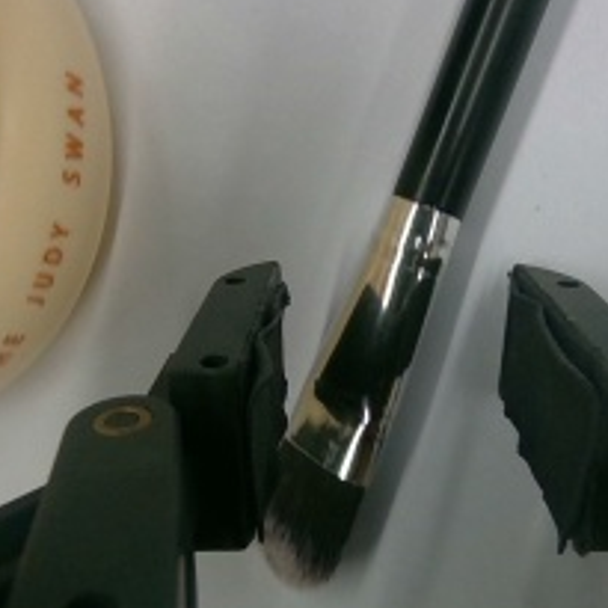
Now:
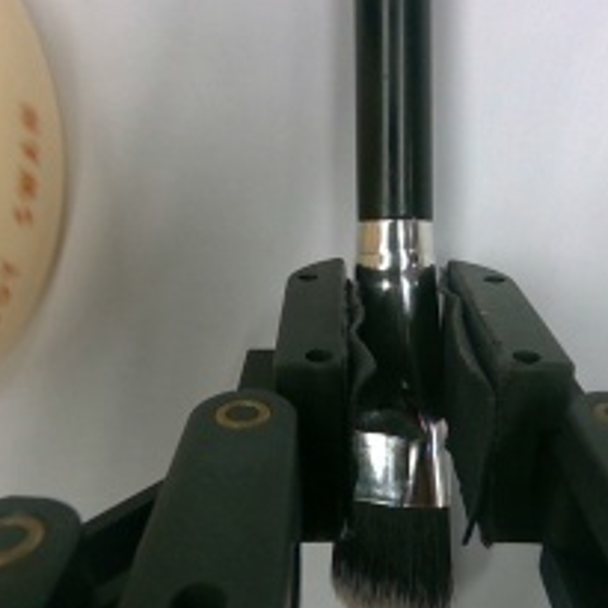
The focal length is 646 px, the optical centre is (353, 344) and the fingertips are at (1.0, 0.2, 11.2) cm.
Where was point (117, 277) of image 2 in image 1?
[170, 248]
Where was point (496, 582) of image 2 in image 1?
[592, 586]
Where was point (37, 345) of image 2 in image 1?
[99, 311]
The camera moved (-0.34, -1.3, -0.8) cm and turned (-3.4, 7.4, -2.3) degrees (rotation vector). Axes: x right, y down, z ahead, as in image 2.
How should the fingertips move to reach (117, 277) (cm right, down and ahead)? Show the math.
Same point in image 1: (170, 248)
Lens distortion: small
Corrected for the turn = (170, 248) rotated by (3.4, -7.4, 2.3) degrees = (78, 193)
Shift in y = 193 - 277 = -84 px
Pixels from centre = 193 - 344 = -151 px
Depth = (focal length * move down - pixels from centre * move ahead) / shift = (646 * (-1.3) - (-151) * (-0.8)) / (-84) = (-839.8 - 120.8) / (-84) = -960.6 / (-84) = 11.4 cm
Right of the camera = (x - centre x) * depth / focal length = (117 - 353) * 11.4 / 646 = -4.2 cm
Down from the camera = (y - centre y) * depth / focal length = (277 - 344) * 11.4 / 646 = -1.2 cm
From the fingertips = (right, down, depth) - fingertips = (-4.2, -1.2, 11.4) - (1.0, 0.2, 11.2) = (-5.2, -1.4, 0.2) cm
Between the fingers? no
